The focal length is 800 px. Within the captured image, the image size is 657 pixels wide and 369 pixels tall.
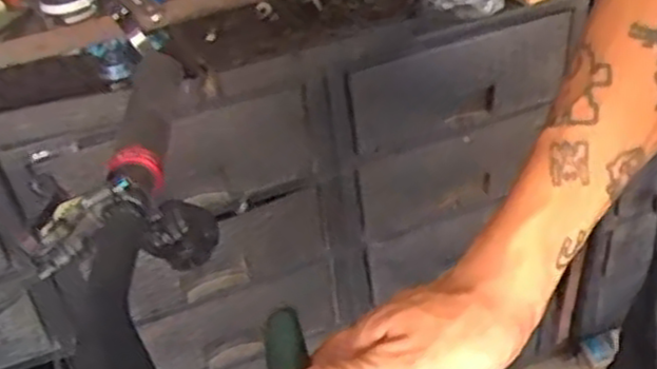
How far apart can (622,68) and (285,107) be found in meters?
0.614

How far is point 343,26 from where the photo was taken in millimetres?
896

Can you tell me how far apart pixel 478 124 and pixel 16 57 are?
1.957 ft

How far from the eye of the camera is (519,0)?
0.995 metres

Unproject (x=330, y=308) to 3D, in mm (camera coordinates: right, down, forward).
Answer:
(4, 184, 1187)

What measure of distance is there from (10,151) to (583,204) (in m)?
0.632

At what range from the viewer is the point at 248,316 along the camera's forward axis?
3.691 ft

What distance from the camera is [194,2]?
78.8cm

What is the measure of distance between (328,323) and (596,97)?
0.876 m

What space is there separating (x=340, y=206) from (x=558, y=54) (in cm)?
35.6

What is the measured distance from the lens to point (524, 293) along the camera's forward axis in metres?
0.372

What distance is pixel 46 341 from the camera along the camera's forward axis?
1.008 metres

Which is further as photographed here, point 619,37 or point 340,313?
point 340,313

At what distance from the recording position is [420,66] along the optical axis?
99.2 centimetres

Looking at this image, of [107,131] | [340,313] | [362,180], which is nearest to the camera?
[107,131]

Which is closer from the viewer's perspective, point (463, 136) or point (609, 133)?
point (609, 133)

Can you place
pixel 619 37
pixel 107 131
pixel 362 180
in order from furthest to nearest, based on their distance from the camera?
pixel 362 180 > pixel 107 131 > pixel 619 37

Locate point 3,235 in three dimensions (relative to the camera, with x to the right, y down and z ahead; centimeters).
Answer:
(-35.4, 5.6, 88.6)

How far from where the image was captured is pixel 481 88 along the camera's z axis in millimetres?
1042

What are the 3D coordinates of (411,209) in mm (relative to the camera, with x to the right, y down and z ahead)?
(120, 35, 1137)

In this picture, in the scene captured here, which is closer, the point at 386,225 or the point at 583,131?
the point at 583,131

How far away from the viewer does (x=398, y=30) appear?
3.031 feet

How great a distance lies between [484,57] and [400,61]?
0.119m
